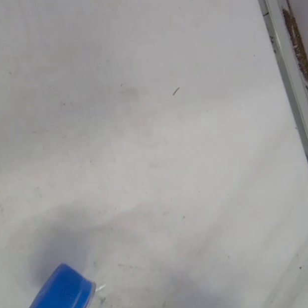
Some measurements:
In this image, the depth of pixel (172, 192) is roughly 197 millimeters.
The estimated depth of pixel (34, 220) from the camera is 168 millimeters.
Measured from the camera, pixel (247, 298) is 213 millimeters away.
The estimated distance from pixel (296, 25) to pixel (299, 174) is 133 millimeters.
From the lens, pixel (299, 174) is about 232 millimeters away.
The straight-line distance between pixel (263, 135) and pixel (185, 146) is 56 millimeters.
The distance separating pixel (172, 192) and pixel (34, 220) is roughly 78 millimeters.
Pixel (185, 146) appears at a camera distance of 201 millimeters.
